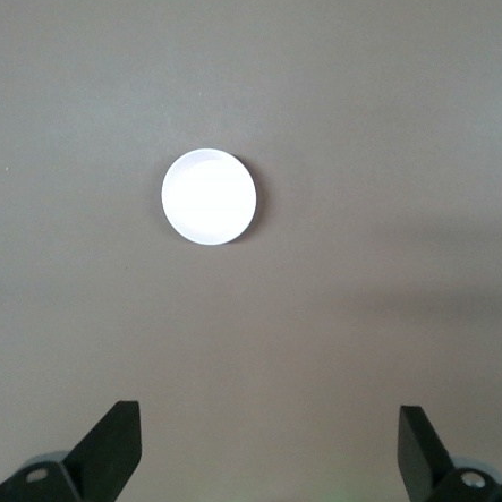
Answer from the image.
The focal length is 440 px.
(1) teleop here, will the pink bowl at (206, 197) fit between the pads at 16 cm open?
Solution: yep
